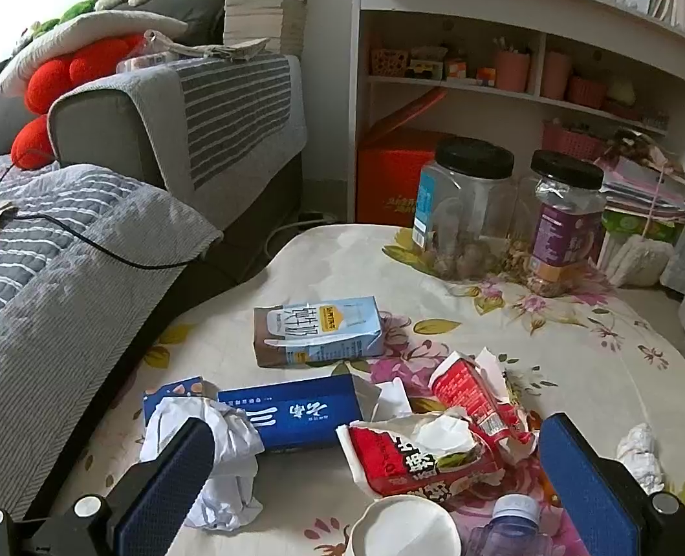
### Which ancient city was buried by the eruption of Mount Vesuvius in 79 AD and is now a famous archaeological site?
Pompeii was buried by that eruption.

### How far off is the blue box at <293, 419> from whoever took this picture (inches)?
~10.6 inches

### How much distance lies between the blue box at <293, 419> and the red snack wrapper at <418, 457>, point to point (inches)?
~3.8 inches

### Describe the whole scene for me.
A table with a floral cover is cluttered with cartons, torn wrappers, crumpled white paper and lidded jars, with two dark gripper fingers reaching in from the bottom. A sofa with striped covers is on the left, and shelves holding small baskets and boxes are in the background.

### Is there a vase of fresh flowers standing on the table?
No, there isn't.

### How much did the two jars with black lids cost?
The photo doesn't show what the jars cost, so I can't tell.

